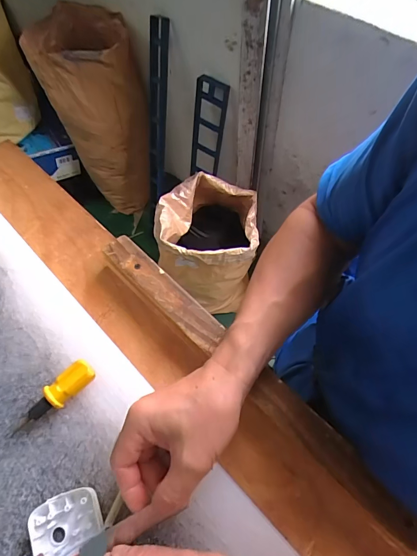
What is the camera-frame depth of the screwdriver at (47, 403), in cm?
34.7
